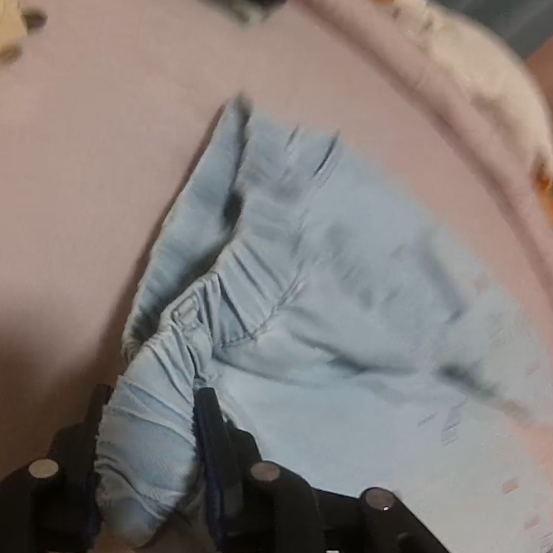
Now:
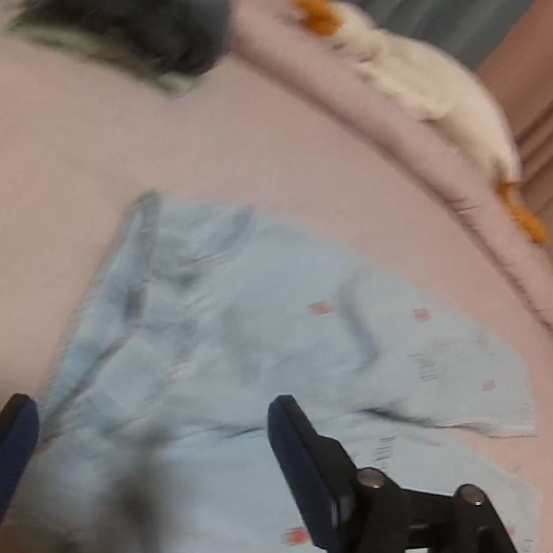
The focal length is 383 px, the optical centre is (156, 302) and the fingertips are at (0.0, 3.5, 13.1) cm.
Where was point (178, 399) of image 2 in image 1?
[300, 317]
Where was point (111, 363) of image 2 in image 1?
[220, 264]
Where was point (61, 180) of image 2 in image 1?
[134, 75]
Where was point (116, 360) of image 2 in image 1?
[226, 261]
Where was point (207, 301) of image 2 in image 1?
[308, 219]
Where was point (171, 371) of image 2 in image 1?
[291, 282]
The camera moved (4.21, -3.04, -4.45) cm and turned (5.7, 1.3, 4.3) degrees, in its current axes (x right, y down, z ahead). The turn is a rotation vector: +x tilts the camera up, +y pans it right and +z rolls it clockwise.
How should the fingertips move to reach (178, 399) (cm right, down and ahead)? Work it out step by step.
In image 1: (300, 317)
Lens distortion: small
With the camera's turn undone = (300, 317) rotated by (-5.7, -1.3, -4.3) degrees = (293, 345)
Disparity in x = 293 - 178 = 115 px
Pixels from centre = 293 - 156 = 137 px
Depth = (focal length · move right - pixels from centre · move ahead) / disparity = (383 · 4.21 - 137 · (-4.45)) / 115 = (1612.43 - (-609.65)) / 115 = 2222.08 / 115 = 19.3 cm
Right of the camera = (x - centre x) · depth / focal length = (178 - 156) · 19.3 / 383 = 1.1 cm
Down from the camera = (y - centre y) · depth / focal length = (399 - 302) · 19.3 / 383 = 4.9 cm
From the fingertips = (right, down, depth) - fingertips = (1.1, 4.9, 19.3) - (0.0, 3.5, 13.1) = (1.1, 1.4, 6.2) cm
Between the fingers? no
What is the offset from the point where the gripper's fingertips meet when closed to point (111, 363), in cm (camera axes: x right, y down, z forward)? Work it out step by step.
In image 1: (220, 264)
Lens distortion: small
With the camera's turn undone = (220, 264) rotated by (-5.7, -1.3, -4.3) degrees = (209, 298)
Disparity in x = 209 - 111 = 98 px
Pixels from centre = 209 - 156 = 53 px
Depth = (focal length · move right - pixels from centre · move ahead) / disparity = (383 · 4.21 - 53 · (-4.45)) / 98 = (1612.43 - (-235.85)) / 98 = 1848.28 / 98 = 18.9 cm
Right of the camera = (x - centre x) · depth / focal length = (111 - 156) · 18.9 / 383 = -2.2 cm
Down from the camera = (y - centre y) · depth / focal length = (363 - 302) · 18.9 / 383 = 3.0 cm
From the fingertips = (right, down, depth) - fingertips = (-2.2, 3.0, 18.9) - (0.0, 3.5, 13.1) = (-2.2, -0.5, 5.8) cm
Between the fingers? no
